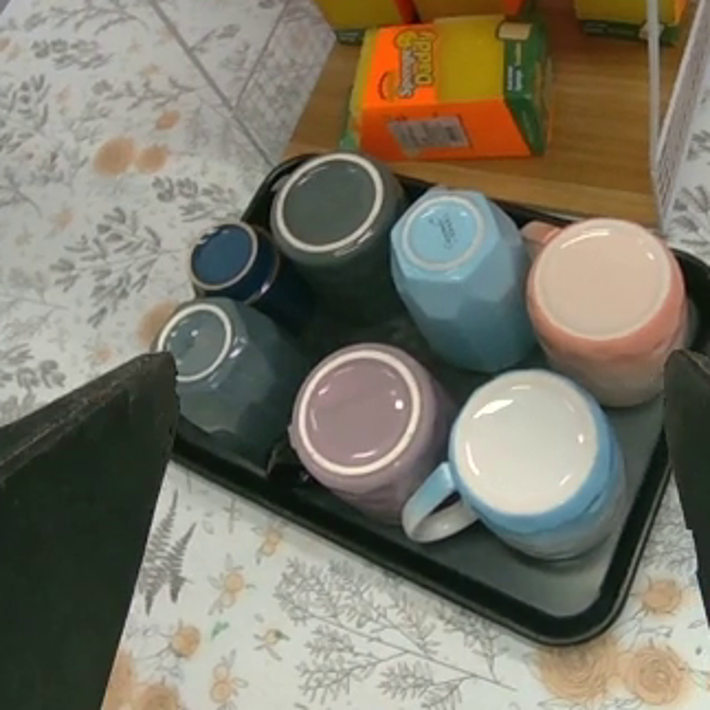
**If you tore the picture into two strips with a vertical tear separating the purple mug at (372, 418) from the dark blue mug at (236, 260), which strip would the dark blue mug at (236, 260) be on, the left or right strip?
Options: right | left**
left

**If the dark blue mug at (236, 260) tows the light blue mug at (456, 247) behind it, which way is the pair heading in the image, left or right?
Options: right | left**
left

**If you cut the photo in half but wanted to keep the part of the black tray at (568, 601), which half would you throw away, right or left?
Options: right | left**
left

